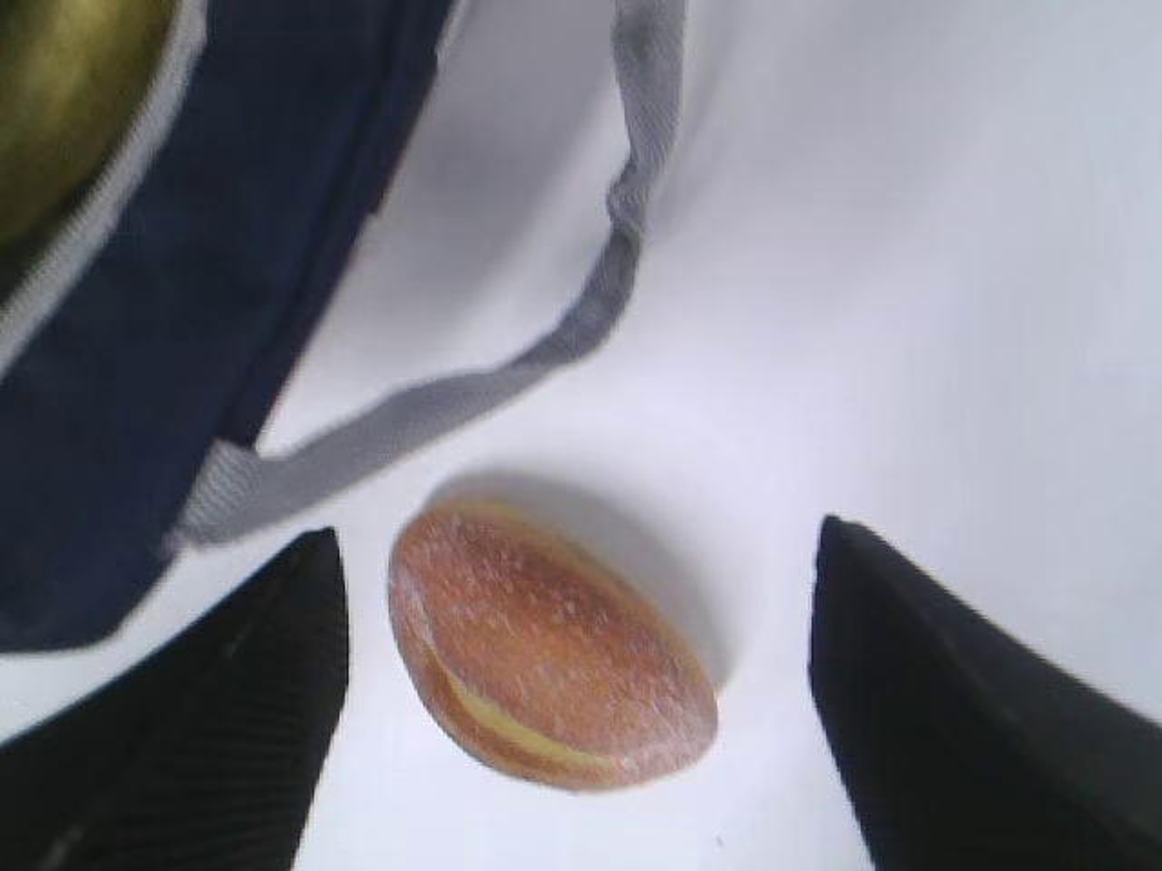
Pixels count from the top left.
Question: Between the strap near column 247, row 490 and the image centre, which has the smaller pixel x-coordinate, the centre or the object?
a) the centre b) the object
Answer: b) the object

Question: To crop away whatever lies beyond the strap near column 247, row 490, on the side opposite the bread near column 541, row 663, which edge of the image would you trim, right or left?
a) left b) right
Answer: a) left

